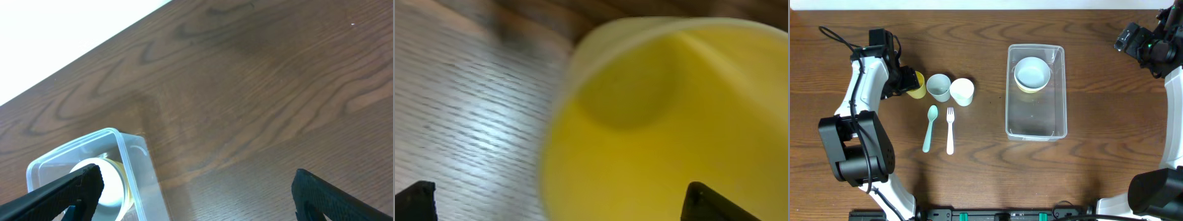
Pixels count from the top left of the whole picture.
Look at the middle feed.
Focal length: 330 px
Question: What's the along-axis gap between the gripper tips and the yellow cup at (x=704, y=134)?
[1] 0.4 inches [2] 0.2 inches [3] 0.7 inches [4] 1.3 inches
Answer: [4]

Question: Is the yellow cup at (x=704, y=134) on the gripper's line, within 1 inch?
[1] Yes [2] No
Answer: [2]

